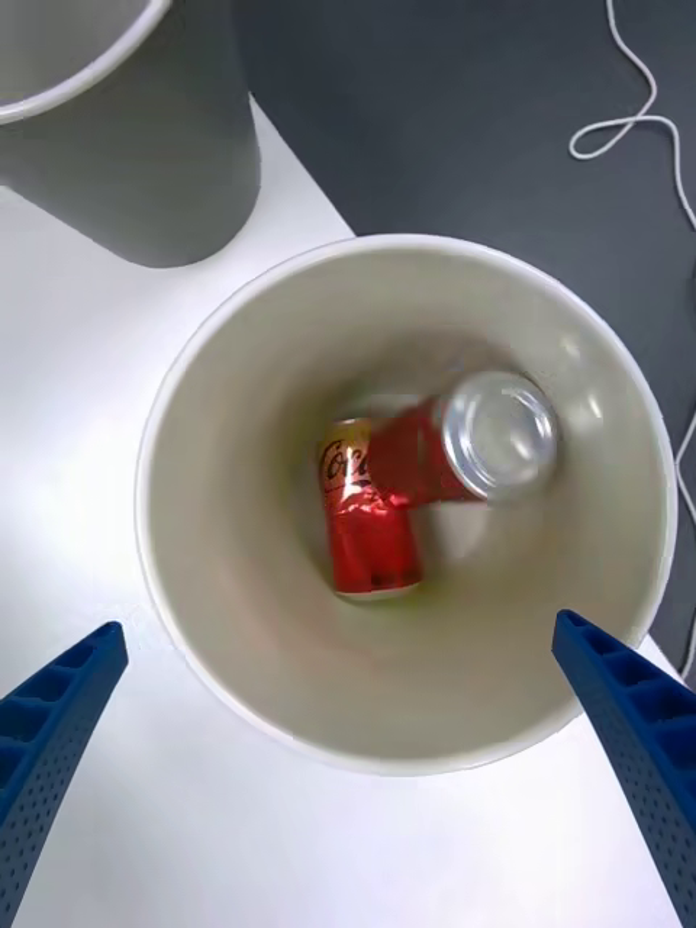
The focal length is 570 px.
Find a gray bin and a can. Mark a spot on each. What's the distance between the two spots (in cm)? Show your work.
Gray bin: pixel (152, 134), depth ≈ 30.3 cm
Can: pixel (370, 545), depth ≈ 37.6 cm
Offset across the image ≈ 26.0 cm
Depth offset = 37.6 − 30.3 = 7.3 cm
Total distance = √(offset across the image² + depth offset²) = √(26.0² + 7.3²) = 27.0 cm
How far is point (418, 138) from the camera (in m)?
1.24
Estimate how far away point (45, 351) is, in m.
0.49
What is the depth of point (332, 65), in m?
1.25
